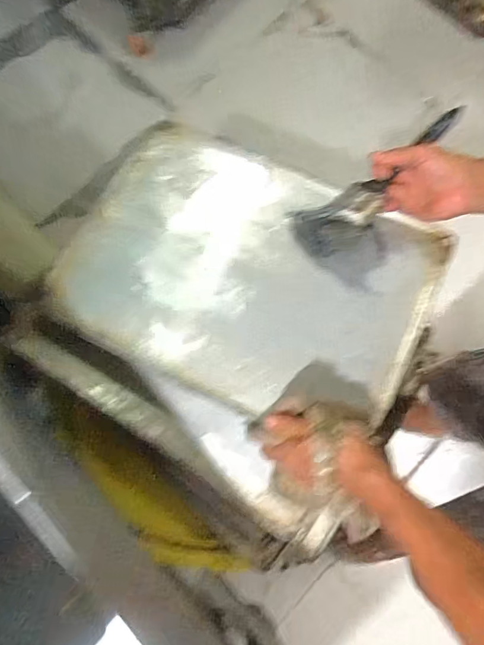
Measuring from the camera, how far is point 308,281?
1.858 feet

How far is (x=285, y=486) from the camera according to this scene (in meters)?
0.523

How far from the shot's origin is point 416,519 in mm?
342

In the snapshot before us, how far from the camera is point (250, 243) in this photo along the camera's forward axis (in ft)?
1.935

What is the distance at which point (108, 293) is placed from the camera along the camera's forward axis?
554 mm

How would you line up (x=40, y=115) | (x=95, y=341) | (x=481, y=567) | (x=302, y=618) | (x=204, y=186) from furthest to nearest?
(x=40, y=115), (x=302, y=618), (x=204, y=186), (x=95, y=341), (x=481, y=567)

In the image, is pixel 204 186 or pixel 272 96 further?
pixel 272 96

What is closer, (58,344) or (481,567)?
(481,567)

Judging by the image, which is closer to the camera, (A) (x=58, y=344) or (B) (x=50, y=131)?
(A) (x=58, y=344)

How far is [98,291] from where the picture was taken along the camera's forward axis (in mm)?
550

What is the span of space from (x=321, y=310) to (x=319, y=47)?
1.135 metres

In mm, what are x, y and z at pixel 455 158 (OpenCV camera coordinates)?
(238, -182, 490)

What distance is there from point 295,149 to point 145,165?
0.921m

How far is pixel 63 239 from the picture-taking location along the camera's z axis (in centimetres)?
124.4

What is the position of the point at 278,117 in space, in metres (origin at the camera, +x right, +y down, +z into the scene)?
(0.111, -0.625, 1.340)

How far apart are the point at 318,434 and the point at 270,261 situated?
256mm

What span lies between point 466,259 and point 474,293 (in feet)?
0.319

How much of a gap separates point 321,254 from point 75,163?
1058 millimetres

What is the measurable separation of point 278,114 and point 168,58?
0.375 meters

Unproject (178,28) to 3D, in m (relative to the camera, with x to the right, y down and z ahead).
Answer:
(-0.193, -0.899, 1.349)

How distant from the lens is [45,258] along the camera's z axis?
123.2 cm

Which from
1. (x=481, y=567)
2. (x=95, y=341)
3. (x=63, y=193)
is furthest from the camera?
(x=63, y=193)

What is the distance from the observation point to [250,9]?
4.556 feet
